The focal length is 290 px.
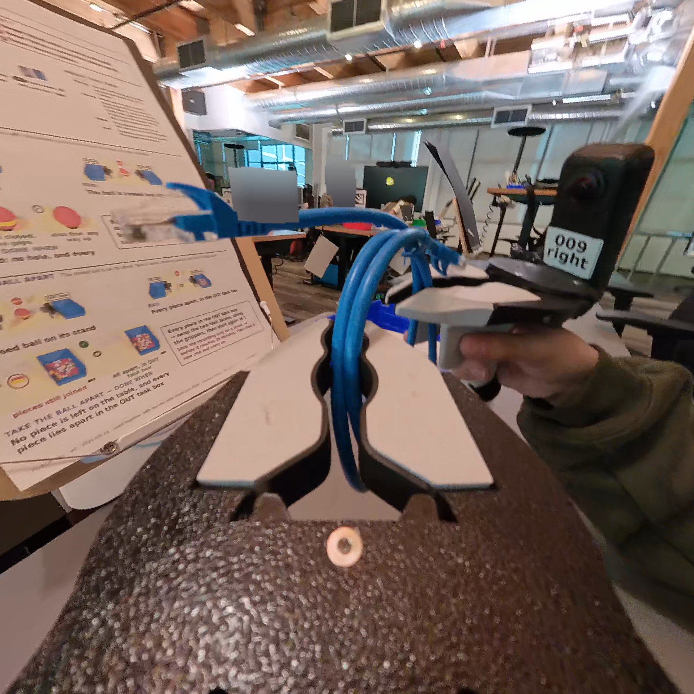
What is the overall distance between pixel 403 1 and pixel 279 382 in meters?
4.323

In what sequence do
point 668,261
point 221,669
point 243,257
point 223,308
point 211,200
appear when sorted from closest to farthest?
point 221,669 < point 211,200 < point 223,308 < point 243,257 < point 668,261

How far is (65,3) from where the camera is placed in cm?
396.2

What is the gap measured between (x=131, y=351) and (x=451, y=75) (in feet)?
20.776

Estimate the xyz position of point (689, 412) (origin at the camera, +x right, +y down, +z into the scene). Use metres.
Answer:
(0.260, 0.050, 0.221)

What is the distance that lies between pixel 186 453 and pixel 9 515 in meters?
0.407

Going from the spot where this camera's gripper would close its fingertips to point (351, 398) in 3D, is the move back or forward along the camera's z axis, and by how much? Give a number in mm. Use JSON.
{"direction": "back", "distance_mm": 34}

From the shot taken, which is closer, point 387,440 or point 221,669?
point 221,669

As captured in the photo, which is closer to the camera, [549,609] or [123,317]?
[549,609]

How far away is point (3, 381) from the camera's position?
21.5cm

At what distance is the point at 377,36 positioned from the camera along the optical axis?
3.059m

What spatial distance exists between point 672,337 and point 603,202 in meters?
0.917

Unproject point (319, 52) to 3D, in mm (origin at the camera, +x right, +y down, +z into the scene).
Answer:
(-326, -3522, 3483)

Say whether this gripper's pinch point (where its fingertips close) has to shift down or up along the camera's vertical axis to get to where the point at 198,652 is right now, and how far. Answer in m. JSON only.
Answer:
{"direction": "down", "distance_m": 0.051}

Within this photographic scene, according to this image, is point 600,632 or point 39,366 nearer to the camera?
point 600,632

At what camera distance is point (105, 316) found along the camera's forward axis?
0.272m

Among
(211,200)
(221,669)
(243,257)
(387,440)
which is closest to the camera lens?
(221,669)

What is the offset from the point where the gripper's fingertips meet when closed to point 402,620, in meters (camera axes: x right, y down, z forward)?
(0.008, 0.049, -0.102)

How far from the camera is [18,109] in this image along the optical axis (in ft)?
0.856

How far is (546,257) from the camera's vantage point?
0.236m

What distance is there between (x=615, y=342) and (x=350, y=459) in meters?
0.962

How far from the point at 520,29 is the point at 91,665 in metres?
5.432

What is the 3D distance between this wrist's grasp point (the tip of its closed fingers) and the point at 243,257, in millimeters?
333

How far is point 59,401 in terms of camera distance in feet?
0.770

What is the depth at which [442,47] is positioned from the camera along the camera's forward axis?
4.474m

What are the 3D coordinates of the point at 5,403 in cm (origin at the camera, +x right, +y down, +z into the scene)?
(-25.0, 4.1, 21.3)

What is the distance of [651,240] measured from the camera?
4938 mm
